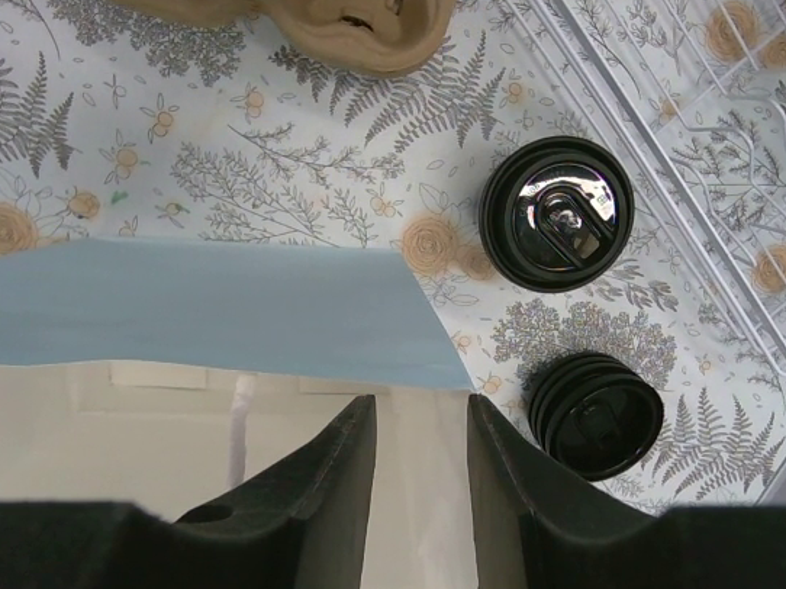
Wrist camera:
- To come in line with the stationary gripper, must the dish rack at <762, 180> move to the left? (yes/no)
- Yes.
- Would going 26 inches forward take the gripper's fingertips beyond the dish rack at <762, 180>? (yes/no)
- Yes.
